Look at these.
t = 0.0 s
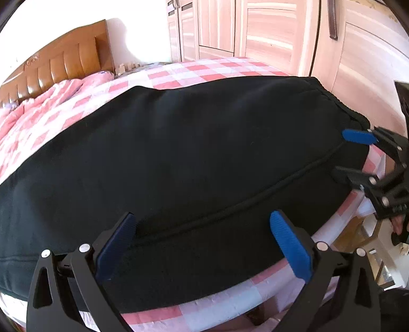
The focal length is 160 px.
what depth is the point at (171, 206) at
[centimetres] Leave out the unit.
12.8
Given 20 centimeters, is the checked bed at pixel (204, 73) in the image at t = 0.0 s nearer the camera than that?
no
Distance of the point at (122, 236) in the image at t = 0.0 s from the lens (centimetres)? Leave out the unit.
8.6
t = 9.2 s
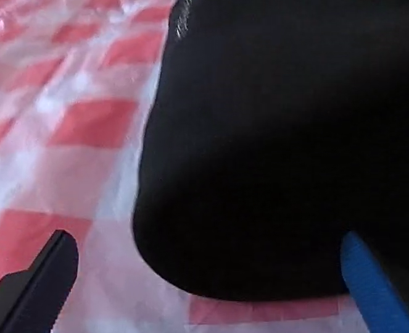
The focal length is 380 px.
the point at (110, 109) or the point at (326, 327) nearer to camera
point at (326, 327)
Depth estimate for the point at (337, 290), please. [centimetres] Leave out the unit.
12.6
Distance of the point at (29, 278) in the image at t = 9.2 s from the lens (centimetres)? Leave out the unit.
8.5
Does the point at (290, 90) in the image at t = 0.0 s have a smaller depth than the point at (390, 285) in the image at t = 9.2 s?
no
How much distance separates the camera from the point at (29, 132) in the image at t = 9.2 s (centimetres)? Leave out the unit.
26.4
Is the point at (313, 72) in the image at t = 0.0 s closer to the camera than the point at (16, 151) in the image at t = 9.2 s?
no
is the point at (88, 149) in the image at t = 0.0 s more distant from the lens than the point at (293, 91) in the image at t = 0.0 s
no
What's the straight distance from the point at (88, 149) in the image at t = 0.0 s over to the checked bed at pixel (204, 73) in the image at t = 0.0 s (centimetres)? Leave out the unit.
31.7
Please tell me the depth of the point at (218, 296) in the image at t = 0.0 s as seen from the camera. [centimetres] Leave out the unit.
8.5
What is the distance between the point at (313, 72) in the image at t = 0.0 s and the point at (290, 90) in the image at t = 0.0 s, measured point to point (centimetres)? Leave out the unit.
25.6
